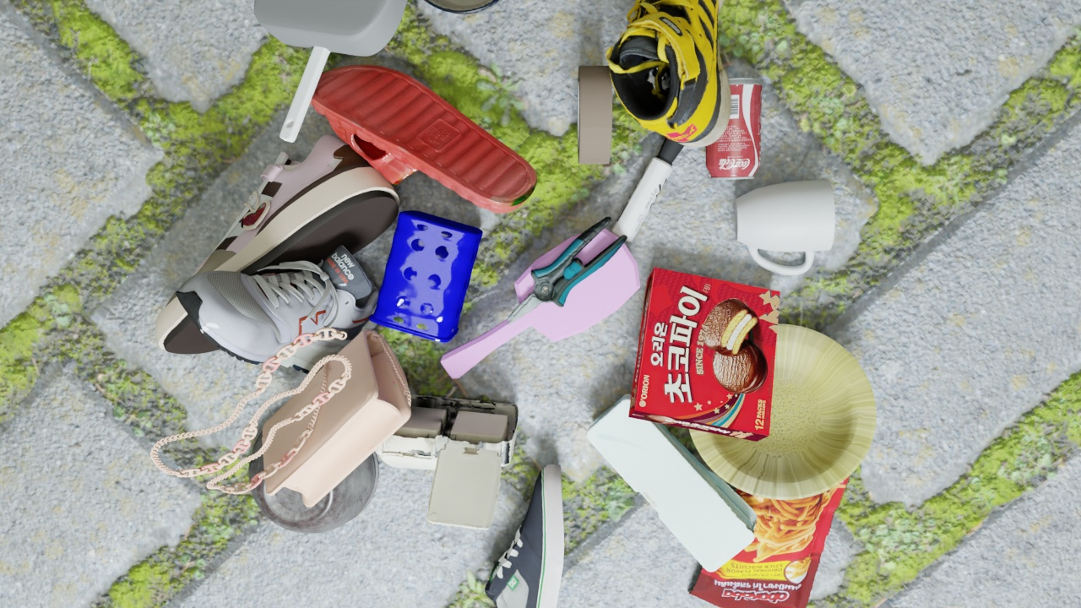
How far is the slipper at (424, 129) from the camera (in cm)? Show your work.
Edges: (323, 72), (513, 211)
Physical size across the view: about 23.3 cm
Apparent size = sqrt((513 - 323)^2 + (211 - 72)^2) = 235 px
Focal length: about 770 px
Distance = focal length * physical size / apparent size = 770 * 23.3 / 235 = 76.3 cm
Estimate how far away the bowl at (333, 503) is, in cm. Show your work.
Edges: (253, 499), (379, 467)
Physical size across the view: about 14.1 cm
Apparent size = sqrt((379 - 253)^2 + (499 - 467)^2) = 130 px
Distance = focal length * physical size / apparent size = 770 * 14.1 / 130 = 83.5 cm
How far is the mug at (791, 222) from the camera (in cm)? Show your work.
Edges: (736, 228), (835, 228)
Physical size across the view: about 10.2 cm
Apparent size = 835 - 736 = 99 px
Distance = focal length * physical size / apparent size = 770 * 10.2 / 99 = 79.3 cm
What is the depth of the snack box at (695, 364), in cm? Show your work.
Edges: (720, 279), (697, 430)
Physical size across the view: about 15.6 cm
Apparent size = sqrt((720 - 697)^2 + (430 - 279)^2) = 153 px
Distance = focal length * physical size / apparent size = 770 * 15.6 / 153 = 78.5 cm
